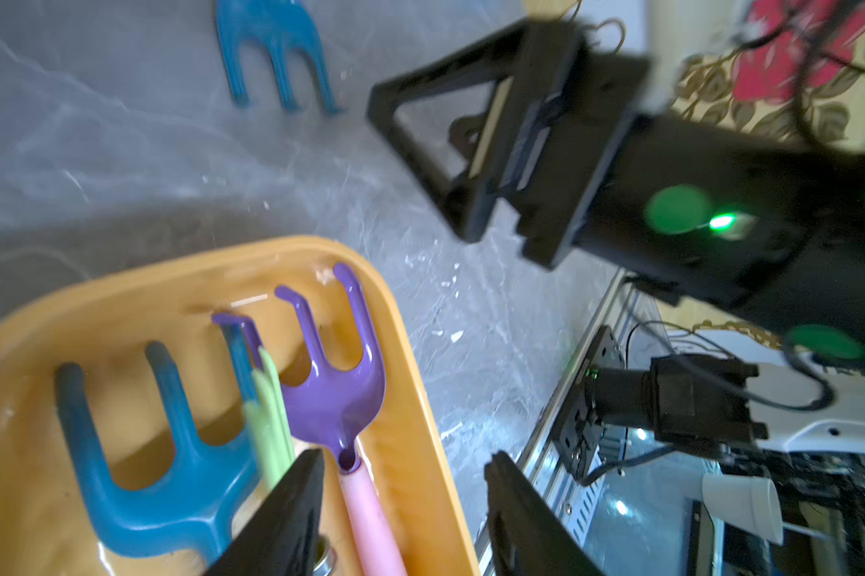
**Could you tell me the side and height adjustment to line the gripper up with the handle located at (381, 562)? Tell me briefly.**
Just 0.4 in to the left and 5.4 in down.

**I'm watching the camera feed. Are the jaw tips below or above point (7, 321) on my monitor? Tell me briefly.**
The jaw tips appear below point (7, 321) in the photo.

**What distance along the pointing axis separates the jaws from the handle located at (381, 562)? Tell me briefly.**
About 1.6 in.

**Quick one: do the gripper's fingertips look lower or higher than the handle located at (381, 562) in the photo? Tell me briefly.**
The gripper's fingertips are higher in the photo.

